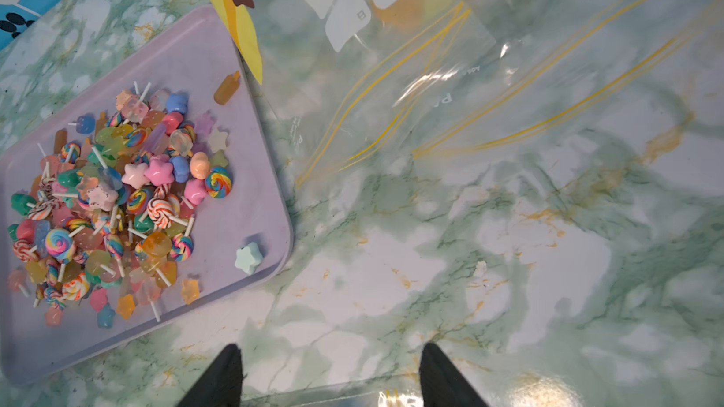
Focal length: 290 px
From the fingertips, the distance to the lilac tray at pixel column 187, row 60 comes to 0.316 meters.
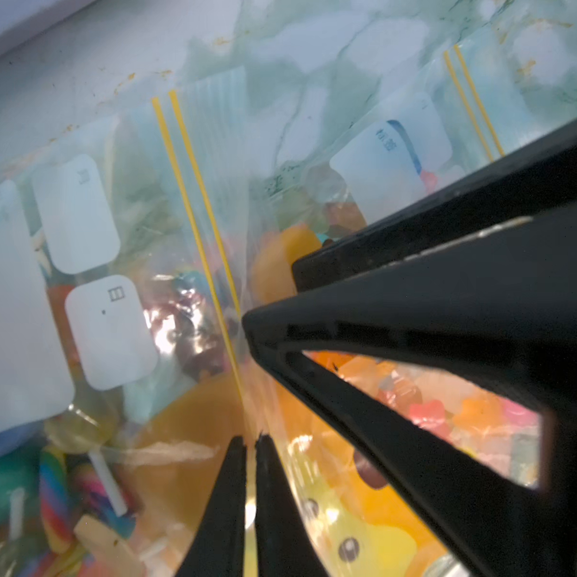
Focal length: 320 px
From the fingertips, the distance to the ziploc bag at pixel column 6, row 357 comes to 0.069 meters.
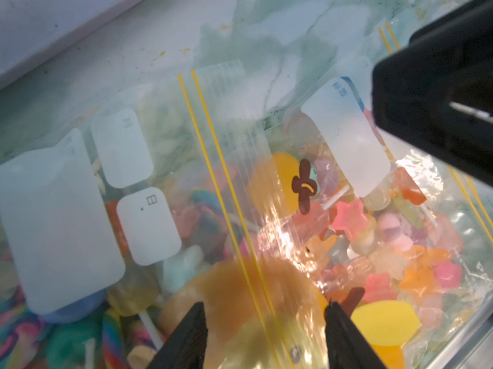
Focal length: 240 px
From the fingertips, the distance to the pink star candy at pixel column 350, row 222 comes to 0.069 meters.
